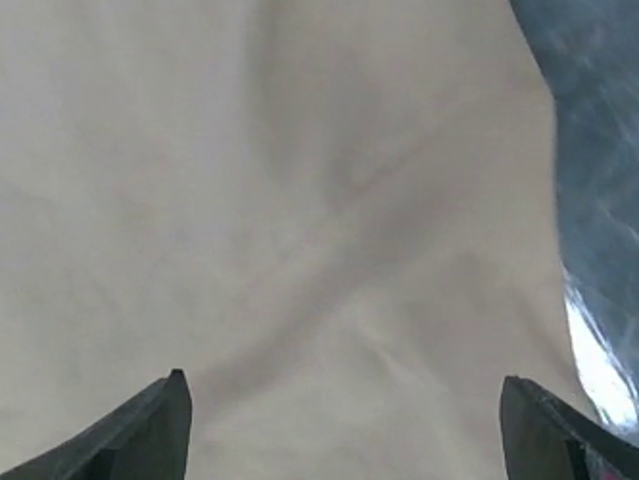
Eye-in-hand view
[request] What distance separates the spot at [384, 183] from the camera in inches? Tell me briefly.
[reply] About 9.9 inches.
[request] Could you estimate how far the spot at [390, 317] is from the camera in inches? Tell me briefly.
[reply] About 10.0 inches from the camera.
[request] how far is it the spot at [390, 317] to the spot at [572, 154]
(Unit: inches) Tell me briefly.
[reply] Approximately 3.2 inches.
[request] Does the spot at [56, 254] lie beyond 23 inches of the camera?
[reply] No
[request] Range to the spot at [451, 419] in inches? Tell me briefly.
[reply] Maybe 10.0 inches.
